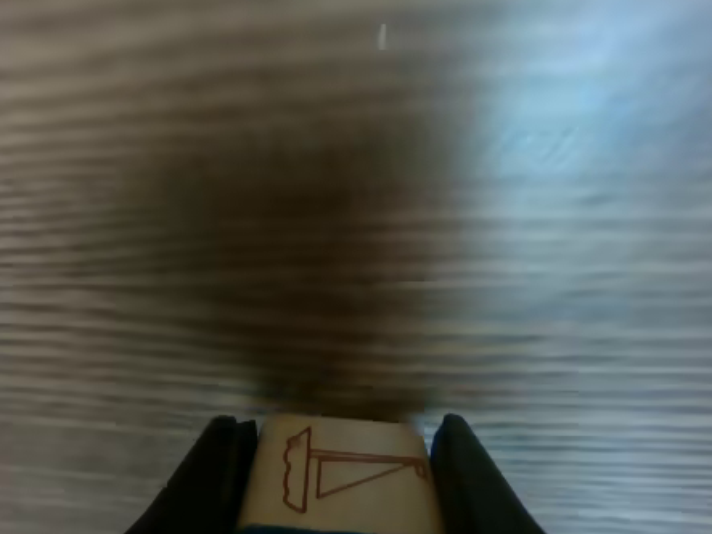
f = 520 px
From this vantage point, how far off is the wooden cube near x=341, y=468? Looks like 79 millimeters.
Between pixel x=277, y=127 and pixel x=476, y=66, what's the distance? Close to 38 millimeters.
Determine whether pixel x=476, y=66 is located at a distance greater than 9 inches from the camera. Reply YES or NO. NO.
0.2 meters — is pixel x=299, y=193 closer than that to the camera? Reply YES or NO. YES.
